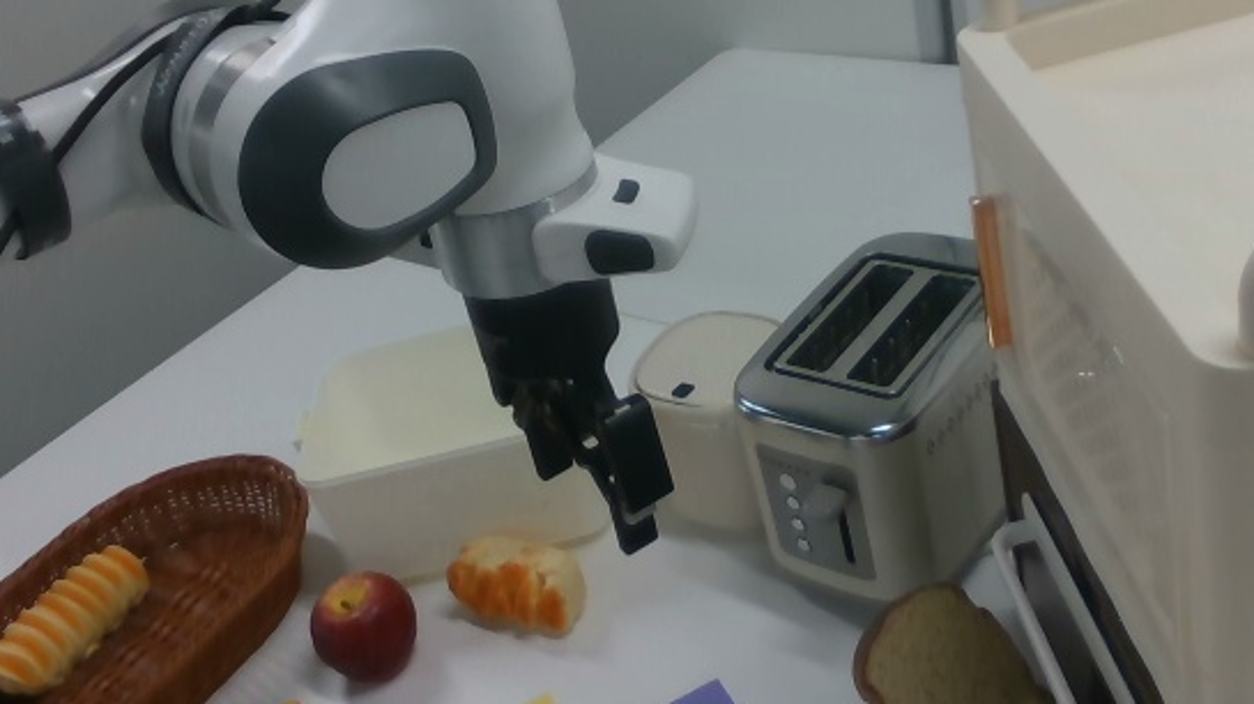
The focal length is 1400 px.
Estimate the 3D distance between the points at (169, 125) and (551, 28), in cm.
17.0
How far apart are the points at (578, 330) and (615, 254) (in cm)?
5.4
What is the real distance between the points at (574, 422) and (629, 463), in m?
0.045
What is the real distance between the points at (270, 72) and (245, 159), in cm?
3.8
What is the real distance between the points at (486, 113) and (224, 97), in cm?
10.8
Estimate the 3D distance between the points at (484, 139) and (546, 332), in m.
0.119
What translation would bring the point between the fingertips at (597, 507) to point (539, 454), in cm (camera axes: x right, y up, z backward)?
-3.5, 2.8, -1.9
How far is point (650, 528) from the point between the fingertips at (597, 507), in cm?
5.9
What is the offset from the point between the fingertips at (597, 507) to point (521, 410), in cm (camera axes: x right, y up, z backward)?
-4.1, 5.6, 2.0
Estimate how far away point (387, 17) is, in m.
0.577
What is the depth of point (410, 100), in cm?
56.9
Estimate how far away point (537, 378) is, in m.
0.701
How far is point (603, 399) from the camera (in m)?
0.707
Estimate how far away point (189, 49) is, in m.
0.609
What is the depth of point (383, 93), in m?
0.566
